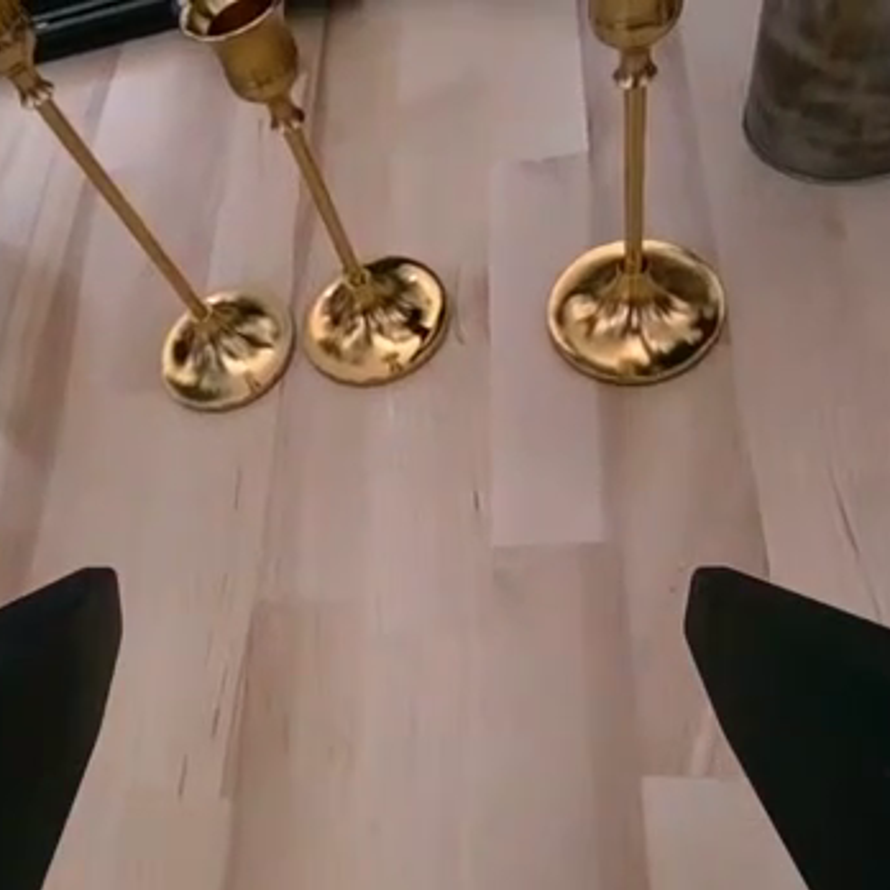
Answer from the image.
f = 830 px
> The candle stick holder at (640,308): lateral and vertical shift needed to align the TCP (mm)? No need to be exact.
right by 106, then up by 5
